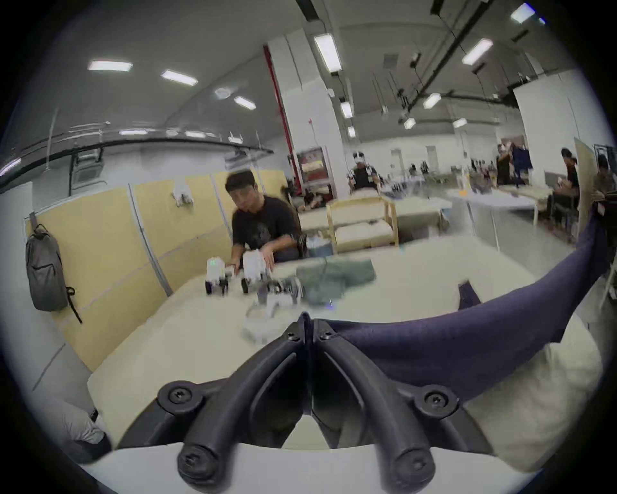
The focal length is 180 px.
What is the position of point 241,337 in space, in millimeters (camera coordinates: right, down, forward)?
(-227, 308, 547)

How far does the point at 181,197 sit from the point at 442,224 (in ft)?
8.467

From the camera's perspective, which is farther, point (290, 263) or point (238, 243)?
point (238, 243)

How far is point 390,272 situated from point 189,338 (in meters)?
0.861

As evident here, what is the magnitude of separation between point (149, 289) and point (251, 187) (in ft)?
3.572

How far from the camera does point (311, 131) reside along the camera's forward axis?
3.477 metres

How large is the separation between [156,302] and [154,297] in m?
0.040

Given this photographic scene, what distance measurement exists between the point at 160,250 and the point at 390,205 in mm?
1911

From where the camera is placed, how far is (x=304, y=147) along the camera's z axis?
3.626 m

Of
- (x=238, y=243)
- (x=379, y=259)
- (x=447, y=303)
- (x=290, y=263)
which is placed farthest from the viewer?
(x=238, y=243)

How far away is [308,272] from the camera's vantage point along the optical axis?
790 mm

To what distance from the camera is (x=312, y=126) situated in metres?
3.436

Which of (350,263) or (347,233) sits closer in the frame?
(350,263)

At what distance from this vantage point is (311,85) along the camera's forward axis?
3.039m

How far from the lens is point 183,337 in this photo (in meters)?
0.584

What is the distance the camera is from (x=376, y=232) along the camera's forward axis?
1.330 metres

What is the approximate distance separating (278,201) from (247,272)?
0.644 m

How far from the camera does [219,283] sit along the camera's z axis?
2.970ft

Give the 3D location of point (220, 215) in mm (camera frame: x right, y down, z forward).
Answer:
(-979, -353, 1873)

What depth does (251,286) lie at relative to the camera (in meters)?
0.856

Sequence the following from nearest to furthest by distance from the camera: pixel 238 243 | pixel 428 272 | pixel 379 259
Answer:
pixel 428 272 < pixel 379 259 < pixel 238 243

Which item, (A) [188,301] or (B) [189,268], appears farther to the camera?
(B) [189,268]

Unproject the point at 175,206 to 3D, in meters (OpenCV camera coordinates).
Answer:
(-1.193, -0.362, 1.334)
